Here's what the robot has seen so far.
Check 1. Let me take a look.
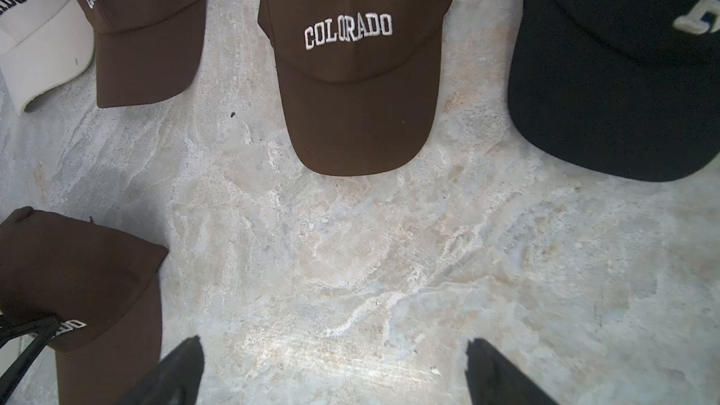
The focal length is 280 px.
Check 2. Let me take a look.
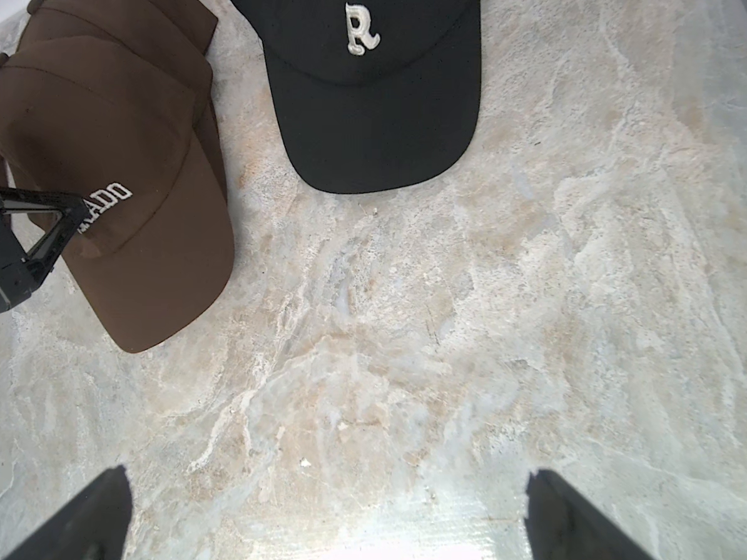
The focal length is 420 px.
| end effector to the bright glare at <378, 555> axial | 12.6 centimeters |
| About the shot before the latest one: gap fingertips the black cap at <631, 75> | 28.6 centimeters |
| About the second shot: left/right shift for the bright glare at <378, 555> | right by 3.2 centimeters |
